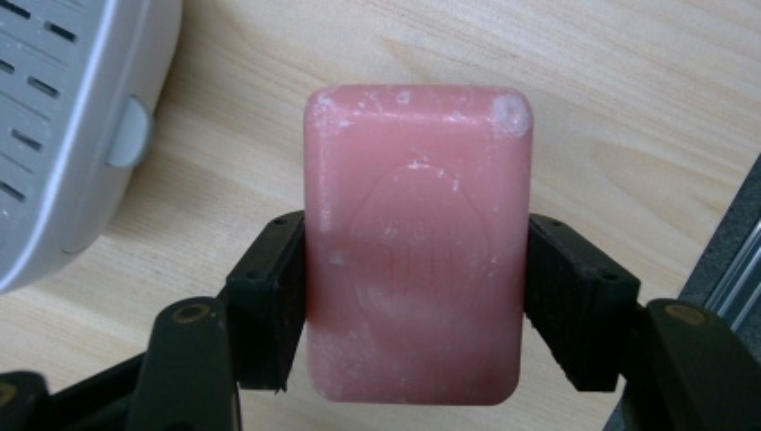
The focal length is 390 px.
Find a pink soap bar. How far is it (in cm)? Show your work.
Position in the image: (419, 148)
Edges: (419, 87), (419, 403)
Size in the image = 403 − 87 = 316 px
Physical size ≈ 6.7 cm
Distance from the camera = focal length × physical size / size in the image = 390 × 6.7 / 316 = 8.3 cm
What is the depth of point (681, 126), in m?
0.144
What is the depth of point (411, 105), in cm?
7.7
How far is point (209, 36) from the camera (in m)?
0.145
